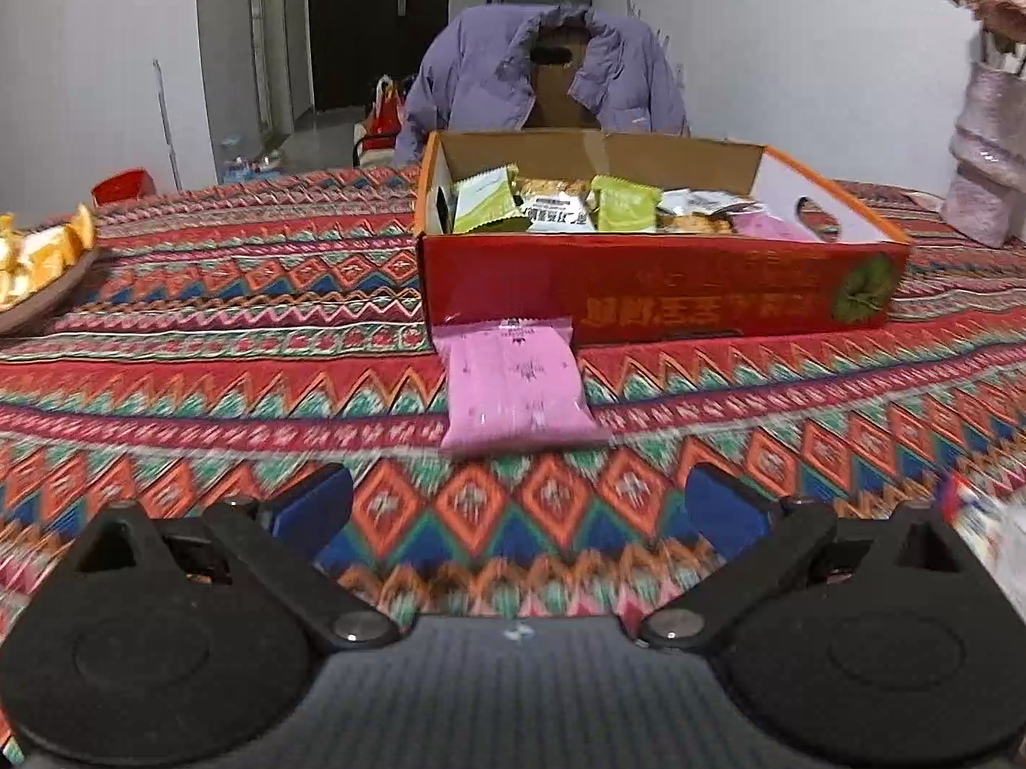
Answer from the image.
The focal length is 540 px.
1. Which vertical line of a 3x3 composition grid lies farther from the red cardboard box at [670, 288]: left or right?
Left.
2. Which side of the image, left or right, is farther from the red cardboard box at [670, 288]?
Left.
